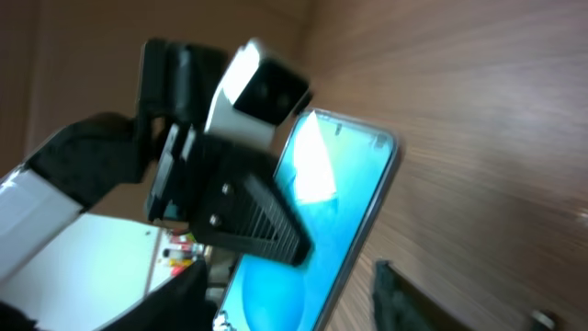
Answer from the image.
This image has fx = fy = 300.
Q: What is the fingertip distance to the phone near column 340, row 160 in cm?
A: 7.4
